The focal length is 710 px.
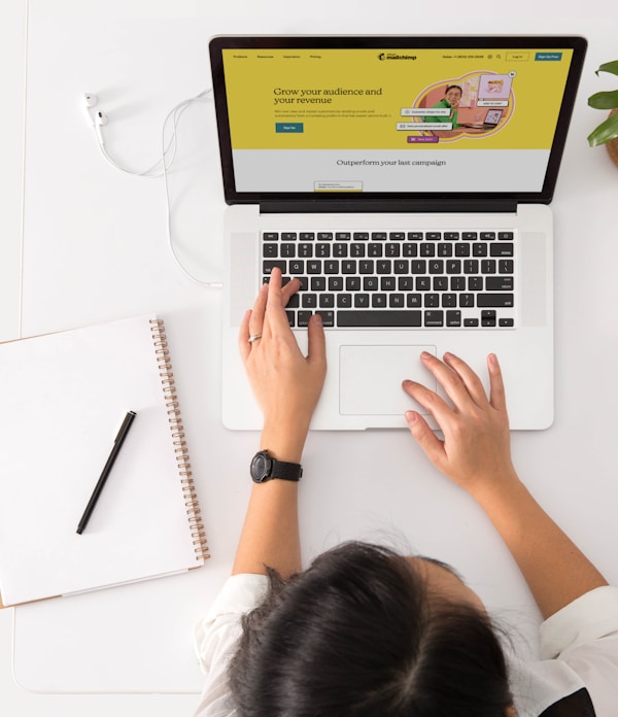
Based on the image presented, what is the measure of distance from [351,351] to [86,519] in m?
0.38

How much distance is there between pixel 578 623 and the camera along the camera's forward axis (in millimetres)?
784

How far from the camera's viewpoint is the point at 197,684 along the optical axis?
2.75 ft

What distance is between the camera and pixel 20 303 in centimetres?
90

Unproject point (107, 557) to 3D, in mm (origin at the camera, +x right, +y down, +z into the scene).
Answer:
(-240, 237, 842)

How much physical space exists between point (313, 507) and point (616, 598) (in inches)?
13.9

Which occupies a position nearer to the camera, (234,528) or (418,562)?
(418,562)

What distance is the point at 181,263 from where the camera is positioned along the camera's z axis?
896 millimetres

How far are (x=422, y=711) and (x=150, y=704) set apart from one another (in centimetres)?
53

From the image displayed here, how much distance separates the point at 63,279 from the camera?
0.90 m

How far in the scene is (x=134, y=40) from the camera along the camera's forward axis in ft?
3.00

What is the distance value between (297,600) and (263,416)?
28 centimetres

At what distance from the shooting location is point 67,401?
0.86 m

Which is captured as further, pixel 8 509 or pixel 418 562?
pixel 8 509

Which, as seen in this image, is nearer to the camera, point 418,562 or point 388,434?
point 418,562

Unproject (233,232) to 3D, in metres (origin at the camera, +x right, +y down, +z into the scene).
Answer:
(-0.09, -0.16, 0.87)

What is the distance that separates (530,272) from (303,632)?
51cm

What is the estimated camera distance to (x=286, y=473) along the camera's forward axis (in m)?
0.83

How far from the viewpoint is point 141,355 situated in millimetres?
869

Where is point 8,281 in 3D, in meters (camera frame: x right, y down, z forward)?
(-0.39, -0.10, 0.92)

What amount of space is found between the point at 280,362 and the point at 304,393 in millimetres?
46
